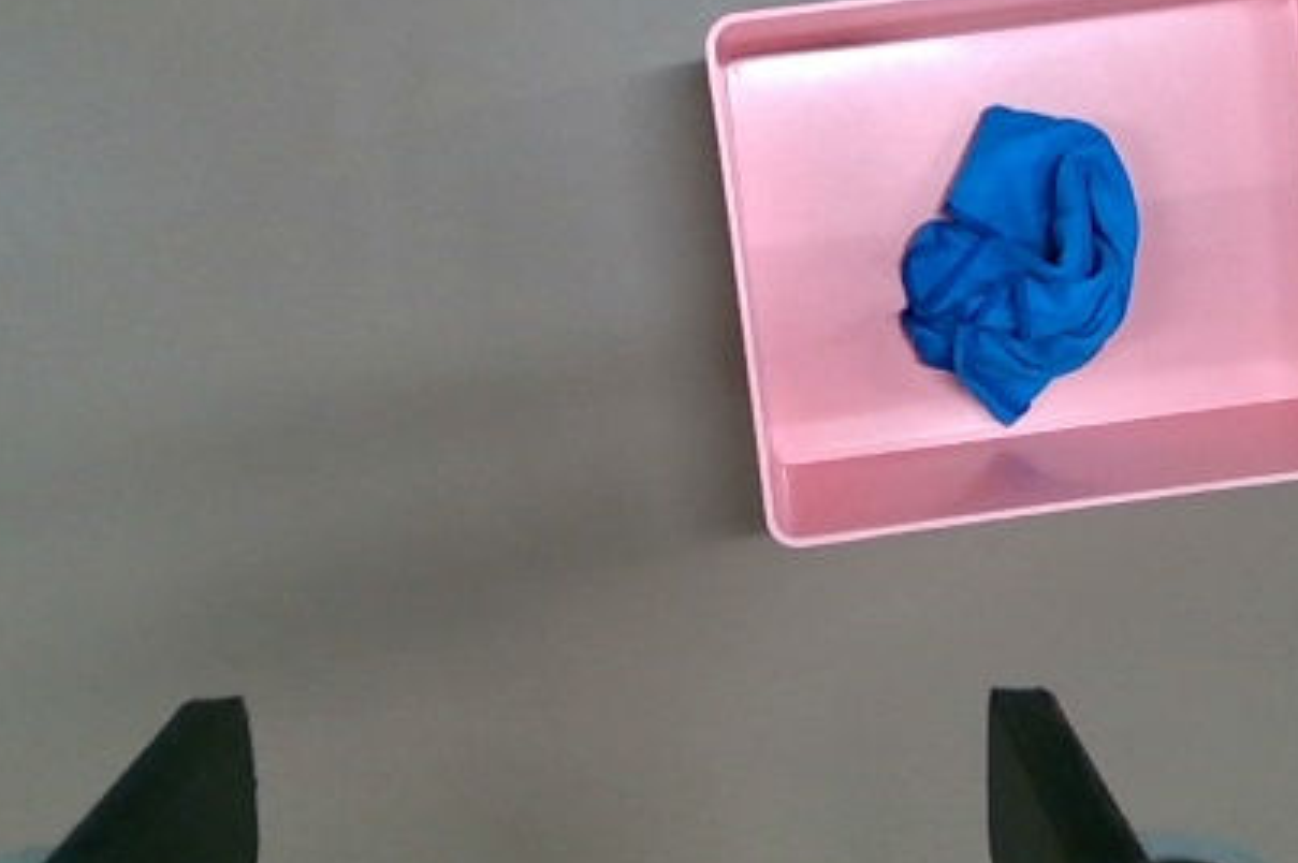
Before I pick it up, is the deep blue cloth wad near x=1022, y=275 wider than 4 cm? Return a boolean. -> True
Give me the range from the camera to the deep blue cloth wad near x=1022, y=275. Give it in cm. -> 60.8 cm.
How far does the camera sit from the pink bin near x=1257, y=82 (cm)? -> 64.6 cm.
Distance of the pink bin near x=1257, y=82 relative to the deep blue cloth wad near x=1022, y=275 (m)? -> 0.171 m.
